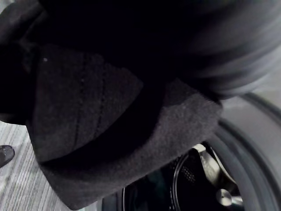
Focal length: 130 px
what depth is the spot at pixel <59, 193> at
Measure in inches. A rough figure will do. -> 3 inches
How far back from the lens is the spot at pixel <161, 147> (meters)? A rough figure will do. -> 0.07 meters
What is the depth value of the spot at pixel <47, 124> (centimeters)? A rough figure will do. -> 7 centimeters
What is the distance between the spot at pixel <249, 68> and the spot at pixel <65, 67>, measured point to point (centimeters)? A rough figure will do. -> 10 centimeters
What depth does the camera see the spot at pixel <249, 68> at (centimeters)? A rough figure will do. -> 8 centimeters
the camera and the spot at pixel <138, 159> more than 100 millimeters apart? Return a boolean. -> false
